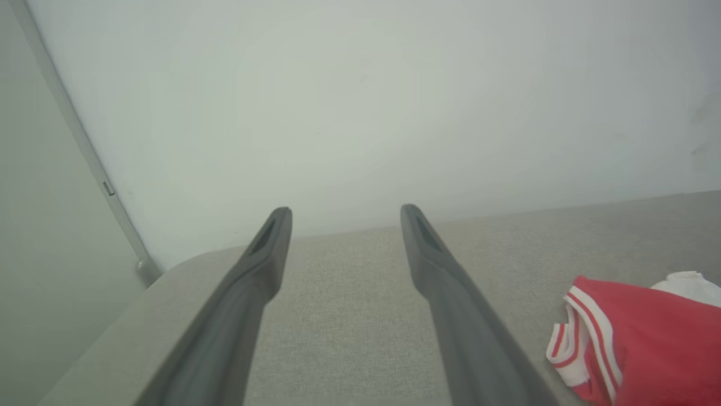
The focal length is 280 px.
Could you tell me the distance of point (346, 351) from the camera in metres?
0.264

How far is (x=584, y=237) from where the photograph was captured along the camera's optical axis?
368mm

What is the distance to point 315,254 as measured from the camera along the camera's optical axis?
0.437 meters

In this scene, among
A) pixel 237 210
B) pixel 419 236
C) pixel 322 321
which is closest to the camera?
pixel 419 236

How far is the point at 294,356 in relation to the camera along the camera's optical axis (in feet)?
0.876

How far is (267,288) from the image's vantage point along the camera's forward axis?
81 mm

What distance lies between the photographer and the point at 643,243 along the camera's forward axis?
335 mm

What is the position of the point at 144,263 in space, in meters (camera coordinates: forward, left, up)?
(0.731, 0.579, -0.188)

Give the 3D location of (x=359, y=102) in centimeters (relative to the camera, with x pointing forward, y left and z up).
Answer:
(57.5, -0.4, 19.2)

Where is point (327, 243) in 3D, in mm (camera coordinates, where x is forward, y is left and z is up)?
(470, 52, -84)

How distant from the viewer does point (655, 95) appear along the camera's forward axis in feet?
1.782

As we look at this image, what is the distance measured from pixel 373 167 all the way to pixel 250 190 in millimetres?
299

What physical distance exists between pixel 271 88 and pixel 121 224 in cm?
52.8

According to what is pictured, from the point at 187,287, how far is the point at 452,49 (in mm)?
627

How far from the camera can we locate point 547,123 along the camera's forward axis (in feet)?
1.888

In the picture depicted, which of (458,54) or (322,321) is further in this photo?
(458,54)

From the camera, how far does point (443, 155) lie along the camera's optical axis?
23.96 inches

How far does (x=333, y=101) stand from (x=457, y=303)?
0.563 m

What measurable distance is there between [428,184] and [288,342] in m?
0.459

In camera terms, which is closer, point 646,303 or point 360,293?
point 646,303

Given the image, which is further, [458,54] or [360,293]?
[458,54]

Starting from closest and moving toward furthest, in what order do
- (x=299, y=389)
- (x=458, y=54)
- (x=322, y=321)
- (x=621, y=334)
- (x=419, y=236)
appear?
(x=419, y=236), (x=621, y=334), (x=299, y=389), (x=322, y=321), (x=458, y=54)

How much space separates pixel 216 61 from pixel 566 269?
2.259 feet
